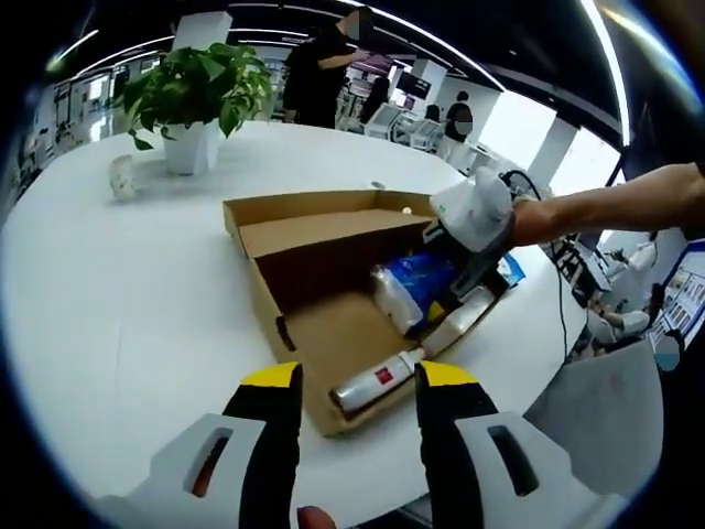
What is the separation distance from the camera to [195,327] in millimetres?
202

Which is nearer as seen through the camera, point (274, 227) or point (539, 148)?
point (274, 227)

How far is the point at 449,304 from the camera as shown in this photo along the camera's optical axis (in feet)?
0.881

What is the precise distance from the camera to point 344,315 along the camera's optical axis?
10.92 inches

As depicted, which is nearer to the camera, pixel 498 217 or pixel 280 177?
pixel 498 217

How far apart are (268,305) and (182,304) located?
0.491 feet

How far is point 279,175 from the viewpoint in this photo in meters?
0.486

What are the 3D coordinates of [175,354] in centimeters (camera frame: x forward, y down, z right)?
(17.1, 9.5, -19.3)

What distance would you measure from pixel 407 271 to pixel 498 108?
6.315 meters

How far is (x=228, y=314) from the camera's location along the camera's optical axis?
0.230 meters

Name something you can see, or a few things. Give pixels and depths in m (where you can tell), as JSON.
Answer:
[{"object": "small white cup", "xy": [119, 177]}, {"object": "potted green plant", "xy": [194, 94]}, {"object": "open cardboard shoe box", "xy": [289, 320]}, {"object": "white table", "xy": [121, 285]}, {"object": "red label", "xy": [386, 376], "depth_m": 0.207}, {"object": "grey chair", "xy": [602, 413]}]

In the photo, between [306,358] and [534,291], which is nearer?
[306,358]

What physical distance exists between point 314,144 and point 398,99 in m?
3.660

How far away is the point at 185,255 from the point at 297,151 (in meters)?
0.496

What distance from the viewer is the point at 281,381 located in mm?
85

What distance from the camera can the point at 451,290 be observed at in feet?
0.877

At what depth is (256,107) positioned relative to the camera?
16.31 inches

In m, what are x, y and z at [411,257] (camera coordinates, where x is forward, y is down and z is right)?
(0.308, -0.008, 0.068)
